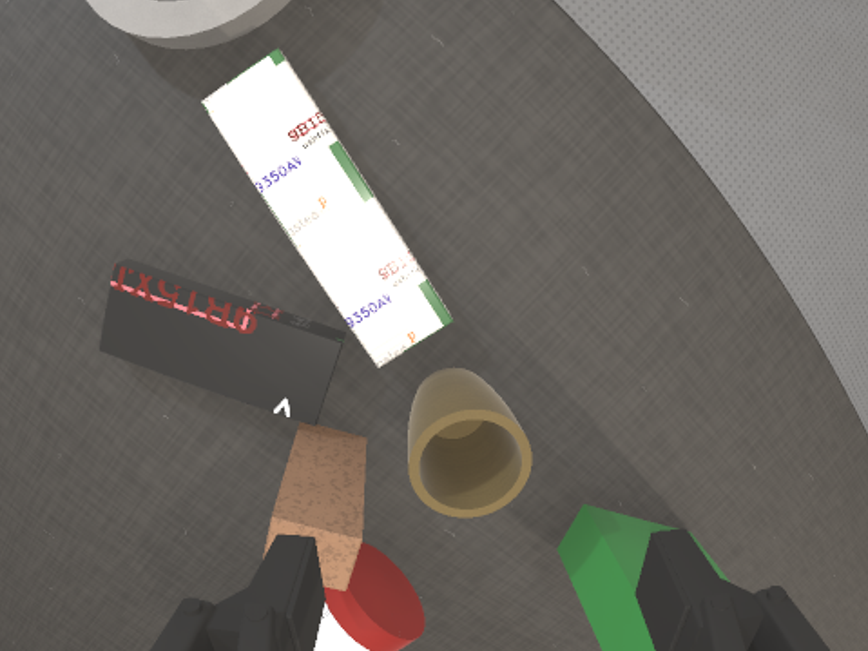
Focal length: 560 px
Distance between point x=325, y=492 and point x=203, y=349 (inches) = 3
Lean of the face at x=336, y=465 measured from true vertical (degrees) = 0
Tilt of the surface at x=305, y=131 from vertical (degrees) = 90
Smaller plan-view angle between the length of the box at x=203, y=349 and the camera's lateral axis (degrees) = 21
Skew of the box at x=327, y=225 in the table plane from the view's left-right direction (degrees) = 58
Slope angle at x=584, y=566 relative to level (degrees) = 90
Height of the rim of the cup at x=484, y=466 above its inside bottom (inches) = 2
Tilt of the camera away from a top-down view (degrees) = 16
